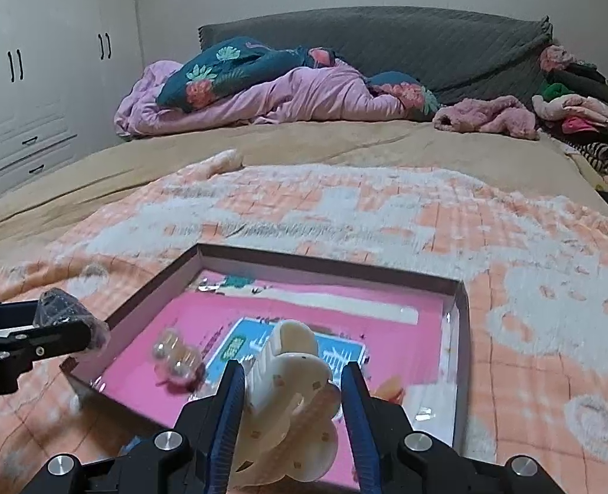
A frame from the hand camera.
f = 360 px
From the look of it, the point at (535, 282) is 0.379 m from the camera.
Looking through the camera, the point at (173, 220) is about 0.590 m away.
The estimated depth of the point at (427, 16) from the camera is 1.661 m.
The photo places the point at (474, 176) at a depth of 0.753 m.
The distance from the point at (535, 282) to the point at (427, 16) is 1.912 m.
